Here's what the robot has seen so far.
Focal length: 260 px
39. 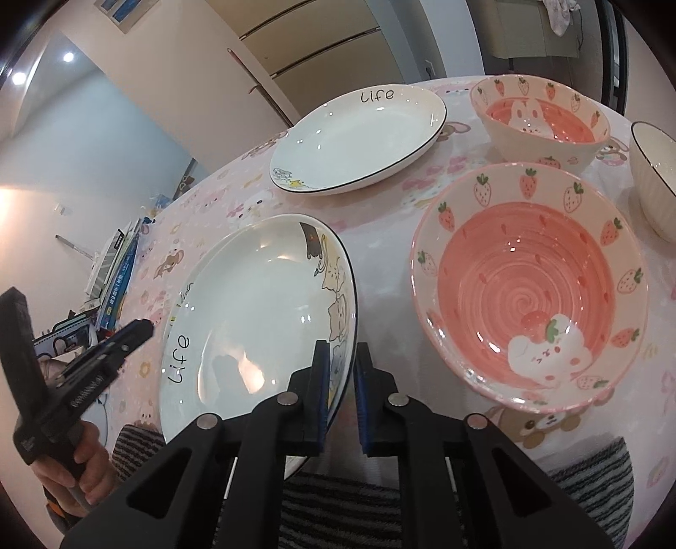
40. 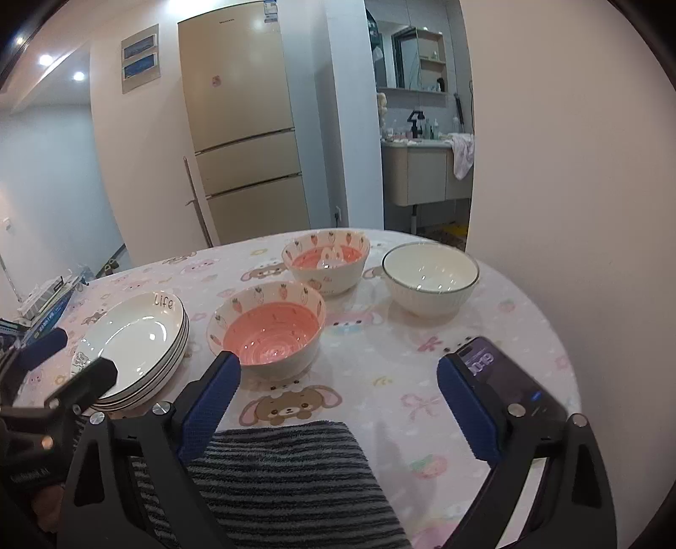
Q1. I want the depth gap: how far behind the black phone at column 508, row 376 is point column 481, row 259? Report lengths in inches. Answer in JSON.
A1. {"estimate_in": 13.9}

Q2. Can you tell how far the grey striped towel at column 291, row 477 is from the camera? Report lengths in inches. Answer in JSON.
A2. {"estimate_in": 5.1}

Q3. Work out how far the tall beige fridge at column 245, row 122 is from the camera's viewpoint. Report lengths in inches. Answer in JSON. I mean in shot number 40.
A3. {"estimate_in": 40.7}

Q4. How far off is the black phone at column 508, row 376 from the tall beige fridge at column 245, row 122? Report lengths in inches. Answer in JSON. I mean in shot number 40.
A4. {"estimate_in": 53.1}

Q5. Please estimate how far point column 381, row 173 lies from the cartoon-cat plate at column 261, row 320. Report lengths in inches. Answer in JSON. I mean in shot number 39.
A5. {"estimate_in": 5.8}

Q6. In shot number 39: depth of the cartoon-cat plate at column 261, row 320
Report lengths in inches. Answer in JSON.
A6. {"estimate_in": 7.5}

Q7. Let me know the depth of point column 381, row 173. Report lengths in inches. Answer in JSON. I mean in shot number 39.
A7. {"estimate_in": 7.4}

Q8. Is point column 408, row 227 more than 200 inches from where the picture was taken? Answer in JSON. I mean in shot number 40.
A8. {"estimate": false}

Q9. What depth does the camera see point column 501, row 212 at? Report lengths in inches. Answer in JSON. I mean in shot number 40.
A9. {"estimate_in": 17.6}

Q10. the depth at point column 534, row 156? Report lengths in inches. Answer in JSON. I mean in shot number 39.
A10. {"estimate_in": 4.7}

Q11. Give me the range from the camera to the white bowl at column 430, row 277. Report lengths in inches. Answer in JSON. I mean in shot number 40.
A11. {"estimate_in": 12.6}

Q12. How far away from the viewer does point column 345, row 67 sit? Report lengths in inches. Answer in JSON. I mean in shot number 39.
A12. {"estimate_in": 32.3}

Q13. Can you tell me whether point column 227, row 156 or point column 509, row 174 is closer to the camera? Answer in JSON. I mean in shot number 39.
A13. {"estimate": "point column 509, row 174"}

